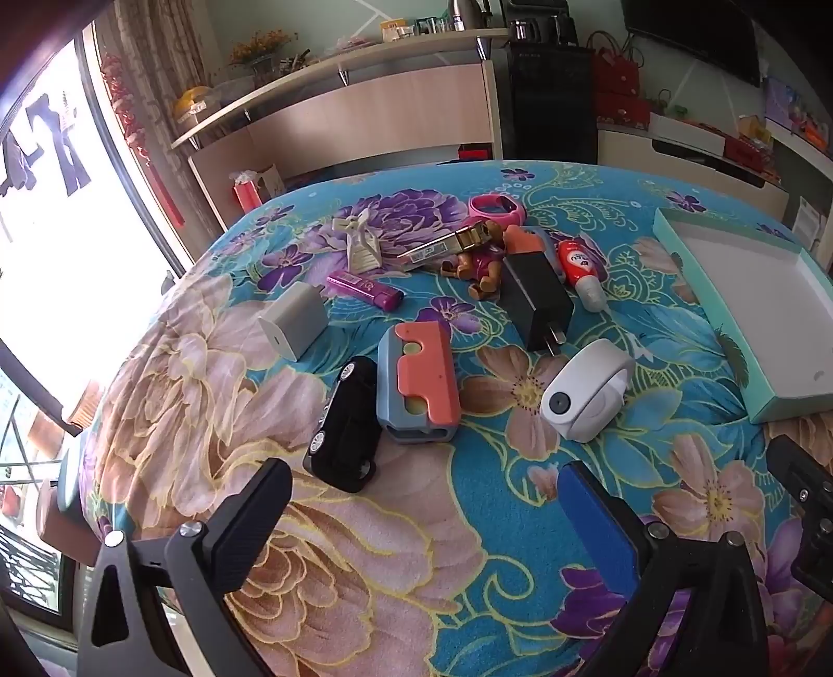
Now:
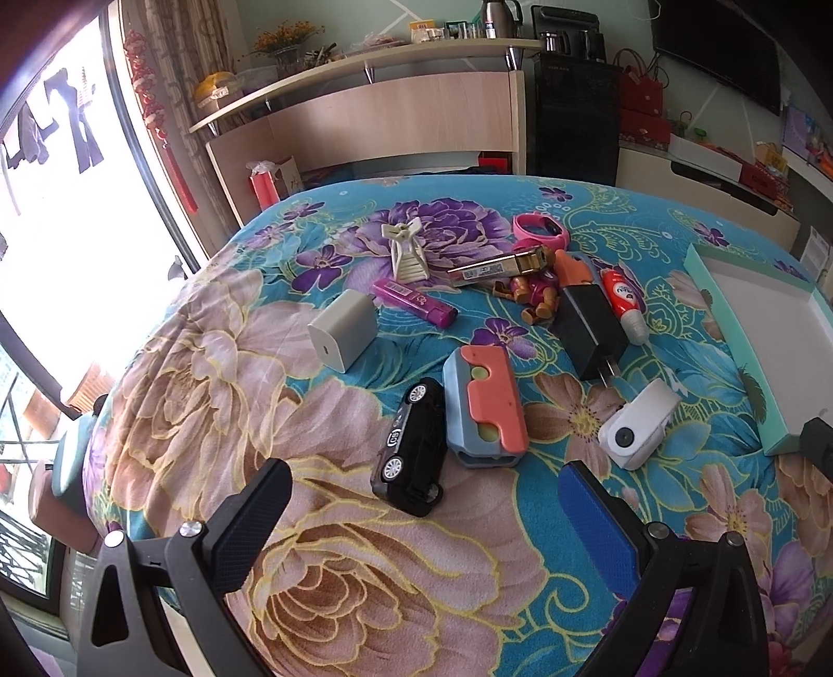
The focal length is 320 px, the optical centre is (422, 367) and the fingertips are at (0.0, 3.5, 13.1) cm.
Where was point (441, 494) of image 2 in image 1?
[374, 471]
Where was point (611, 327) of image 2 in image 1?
[554, 292]
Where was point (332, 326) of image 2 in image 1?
[278, 317]
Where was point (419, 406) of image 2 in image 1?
[348, 384]
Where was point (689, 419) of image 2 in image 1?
[655, 386]
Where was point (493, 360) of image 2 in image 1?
[427, 335]
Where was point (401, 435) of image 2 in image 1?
[327, 411]
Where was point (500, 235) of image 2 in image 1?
[456, 218]
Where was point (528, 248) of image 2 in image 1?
[470, 224]
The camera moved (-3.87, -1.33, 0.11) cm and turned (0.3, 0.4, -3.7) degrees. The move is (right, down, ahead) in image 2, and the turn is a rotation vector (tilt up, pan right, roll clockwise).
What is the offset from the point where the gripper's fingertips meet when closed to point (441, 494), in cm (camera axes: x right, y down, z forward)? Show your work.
In image 1: (374, 471)
Lens distortion: small
With the camera's turn undone = (374, 471) rotated by (-0.3, -0.4, 3.7) degrees = (365, 470)
Shift in x = 365 - 441 = -76 px
Pixels from centre = 365 - 422 = -57 px
Depth = (focal length * move right - pixels from centre * move ahead) / shift = (320 * (-3.87) - (-57) * 0.11) / (-76) = (-1238.4 - (-6.27)) / (-76) = -1232.13 / (-76) = 16.2 cm
Right of the camera ~ 1.0 cm
Down from the camera ~ 6.8 cm
Offset = (right, down, depth) - fingertips = (1.0, 6.8, 16.2) - (0.0, 3.5, 13.1) = (1.0, 3.3, 3.1) cm
Between the fingers? no
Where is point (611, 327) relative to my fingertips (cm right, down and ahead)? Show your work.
In image 1: (554, 292)
Lens distortion: too large to triangulate
Depth by eye ~ 16.9 cm
Right of the camera ~ 11.4 cm
Down from the camera ~ -2.4 cm
Offset = (right, down, depth) - fingertips = (11.4, -2.4, 16.9) - (0.0, 3.5, 13.1) = (11.4, -5.9, 3.8) cm
Between the fingers? no
